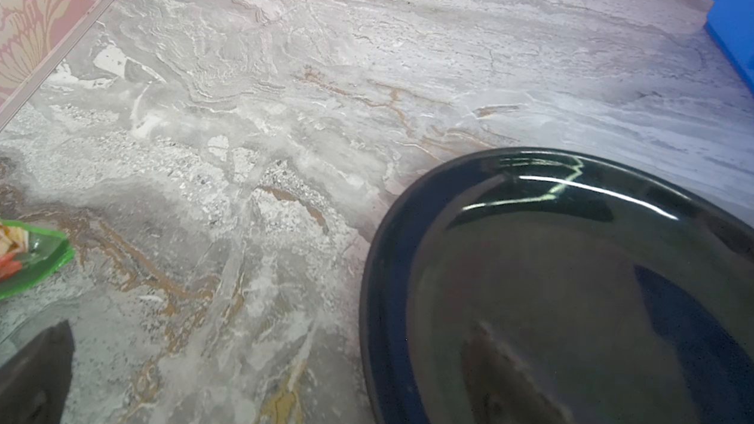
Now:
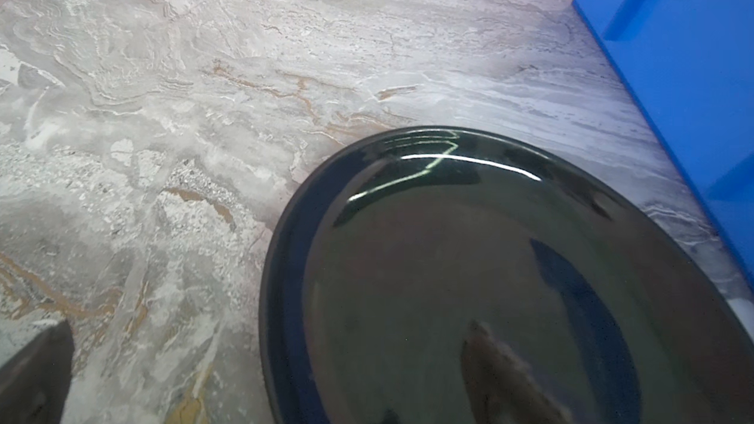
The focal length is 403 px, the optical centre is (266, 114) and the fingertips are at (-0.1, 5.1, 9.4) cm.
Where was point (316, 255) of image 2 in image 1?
[418, 269]
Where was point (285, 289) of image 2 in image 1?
[388, 299]
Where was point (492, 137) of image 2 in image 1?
[613, 165]
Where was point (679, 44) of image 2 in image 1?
out of view
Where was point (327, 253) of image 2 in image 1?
[427, 268]
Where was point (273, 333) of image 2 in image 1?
[376, 341]
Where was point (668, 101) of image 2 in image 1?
out of view
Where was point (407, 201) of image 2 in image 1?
[513, 224]
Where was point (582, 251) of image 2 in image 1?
[728, 302]
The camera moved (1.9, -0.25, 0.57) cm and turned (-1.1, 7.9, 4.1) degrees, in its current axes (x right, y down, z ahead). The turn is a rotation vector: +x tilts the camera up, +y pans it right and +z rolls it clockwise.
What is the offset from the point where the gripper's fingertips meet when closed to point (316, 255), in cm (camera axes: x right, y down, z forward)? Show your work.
Same point in image 1: (418, 269)
Lens distortion: small
Without the rotation = (418, 269) rotated by (1.1, -7.9, -4.1) degrees = (366, 245)
Parallax in x = 366 - 316 = 50 px
Pixels from centre = 366 - 266 = 100 px
Depth = (focal length × move right - pixels from centre × move ahead) / parallax = (403 × 1.9 - 100 × 0.57) / 50 = (765.7 - 57) / 50 = 708.7 / 50 = 14.2 cm
Right of the camera ≈ 1.8 cm
Down from the camera ≈ 4.6 cm
Offset = (right, down, depth) - fingertips = (1.8, 4.6, 14.2) - (-0.1, 5.1, 9.4) = (1.9, -0.5, 4.8) cm
Would closing now pinch that exact spot? no
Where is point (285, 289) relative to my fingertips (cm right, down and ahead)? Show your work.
Same point in image 1: (388, 299)
Lens distortion: small
Without the rotation = (388, 299) rotated by (1.1, -7.9, -4.1) degrees = (341, 277)
Parallax in x = 341 - 285 = 56 px
Pixels from centre = 341 - 266 = 75 px
Depth = (focal length × move right - pixels from centre × move ahead) / parallax = (403 × 1.9 - 75 × 0.57) / 56 = (765.7 - 42.75) / 56 = 722.95 / 56 = 12.9 cm
Right of the camera ≈ 0.6 cm
Down from the camera ≈ 5.2 cm
Offset = (right, down, depth) - fingertips = (0.6, 5.2, 12.9) - (-0.1, 5.1, 9.4) = (0.7, 0.1, 3.5) cm
Would closing now pinch that exact spot? no
